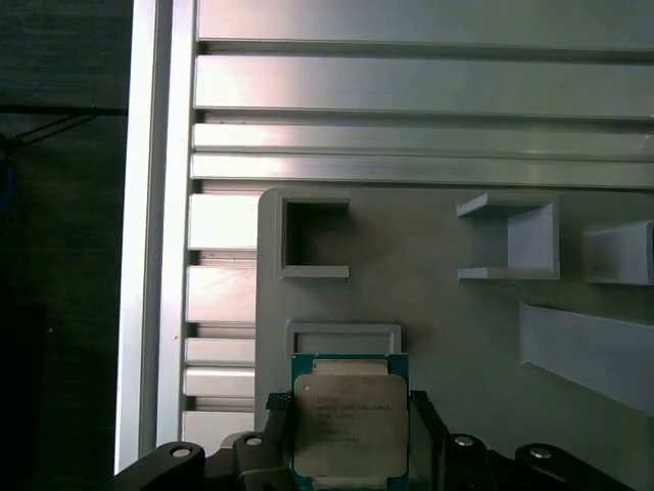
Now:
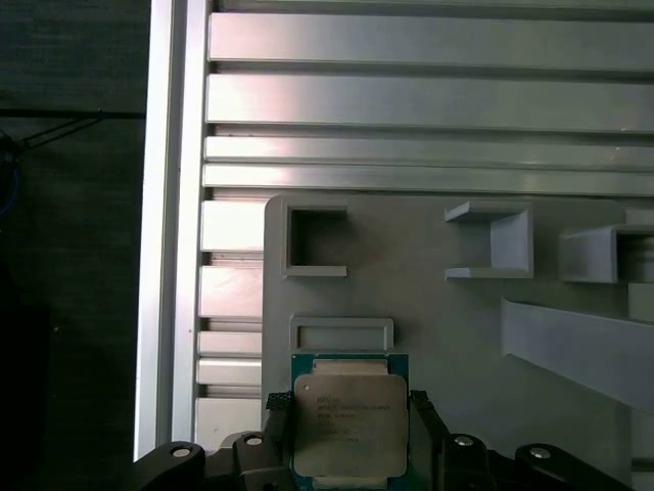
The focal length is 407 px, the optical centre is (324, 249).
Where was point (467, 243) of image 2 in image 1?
[481, 241]
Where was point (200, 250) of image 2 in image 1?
[188, 248]
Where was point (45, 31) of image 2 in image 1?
[39, 26]
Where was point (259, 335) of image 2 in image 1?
[252, 341]
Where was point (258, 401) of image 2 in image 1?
[249, 414]
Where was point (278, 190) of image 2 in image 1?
[273, 182]
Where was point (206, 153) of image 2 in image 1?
[195, 142]
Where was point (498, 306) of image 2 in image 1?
[516, 310]
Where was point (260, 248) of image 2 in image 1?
[253, 246]
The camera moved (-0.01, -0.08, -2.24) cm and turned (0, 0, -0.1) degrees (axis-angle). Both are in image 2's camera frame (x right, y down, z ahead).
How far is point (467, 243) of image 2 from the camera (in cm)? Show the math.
In image 1: (481, 241)
Lens distortion: small
Corrected for the turn = (481, 241) rotated by (0, 0, 0.1) degrees = (481, 241)
Parallax in x = 481 - 467 = 14 px
Pixels from centre = 481 - 324 = 157 px
Depth = (focal length * move right - pixels from centre * move ahead) / parallax = (407 * (-0.01) - 157 * (-2.24)) / 14 = (-4.07 - (-351.68)) / 14 = 347.61 / 14 = 24.8 cm
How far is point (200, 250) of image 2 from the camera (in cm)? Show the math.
In image 1: (188, 248)
Lens distortion: small
Corrected for the turn = (188, 248) rotated by (0, 0, 0.1) degrees = (188, 248)
Parallax in x = 188 - 200 = -12 px
Pixels from centre = 188 - 324 = -136 px
Depth = (focal length * move right - pixels from centre * move ahead) / parallax = (407 * (-0.01) - (-136) * (-2.24)) / (-12) = (-4.07 - 304.64) / (-12) = -308.71 / (-12) = 25.7 cm
